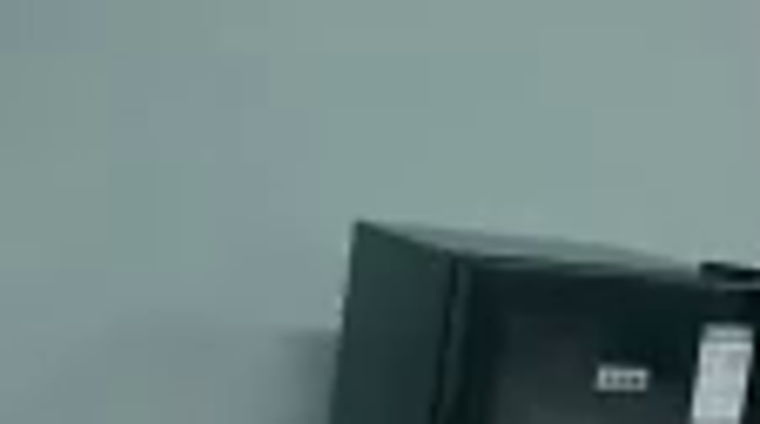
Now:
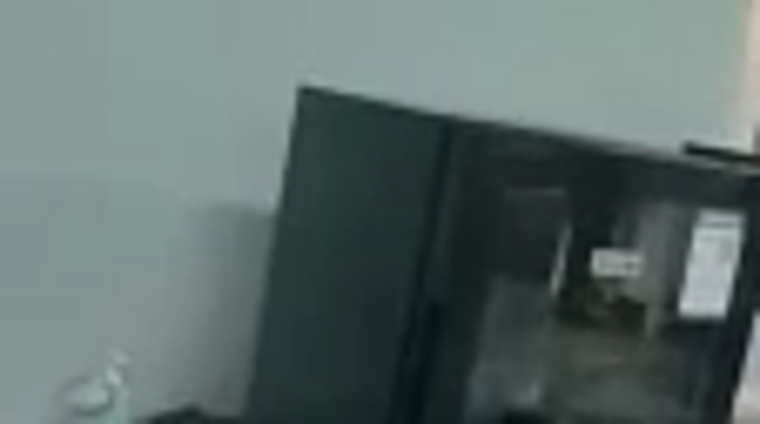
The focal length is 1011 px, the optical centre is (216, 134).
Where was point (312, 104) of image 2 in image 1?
[366, 238]
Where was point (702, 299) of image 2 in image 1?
[714, 407]
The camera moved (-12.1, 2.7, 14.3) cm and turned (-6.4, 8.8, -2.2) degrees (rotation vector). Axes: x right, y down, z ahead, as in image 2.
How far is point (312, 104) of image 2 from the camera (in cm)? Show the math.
Match in image 1: (366, 238)
Lens distortion: small
Corrected for the turn = (366, 238) rotated by (6.4, -8.8, 2.2) degrees = (207, 127)
Parallax in x = 207 - 312 = -105 px
Pixels from centre = 207 - 216 = -9 px
Depth = (focal length * move right - pixels from centre * move ahead) / parallax = (1011 * (-12.1) - (-9) * 14.3) / (-105) = (-12233.1 - (-128.7)) / (-105) = -12104.4 / (-105) = 115.3 cm
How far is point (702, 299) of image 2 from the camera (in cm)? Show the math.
Match in image 1: (714, 407)
Lens distortion: too large to triangulate
Estimated depth ≈ 94.3 cm
